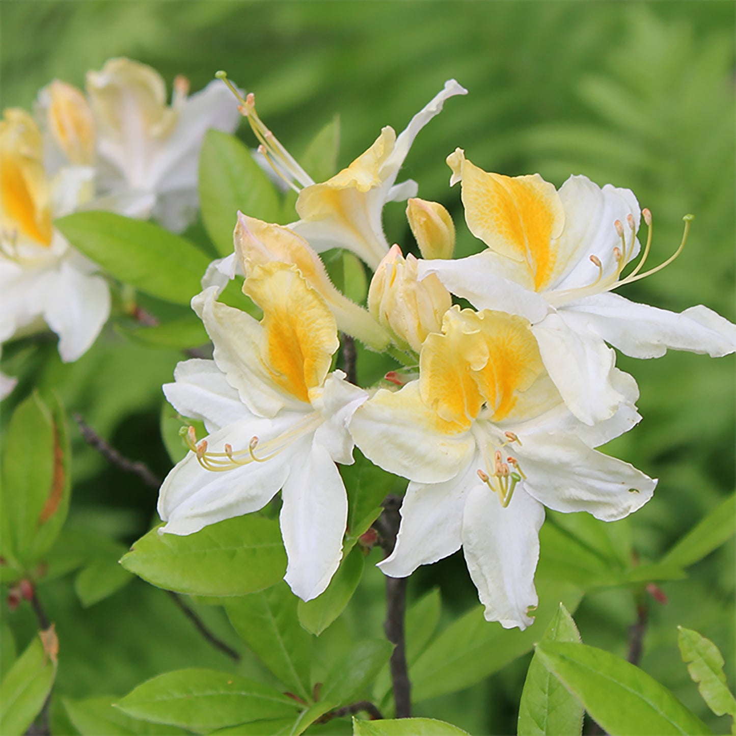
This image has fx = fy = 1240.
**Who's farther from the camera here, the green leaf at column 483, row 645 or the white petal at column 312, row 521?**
the green leaf

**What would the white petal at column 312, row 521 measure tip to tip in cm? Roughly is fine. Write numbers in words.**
three centimetres

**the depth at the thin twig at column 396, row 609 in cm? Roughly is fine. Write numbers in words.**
twenty-eight centimetres

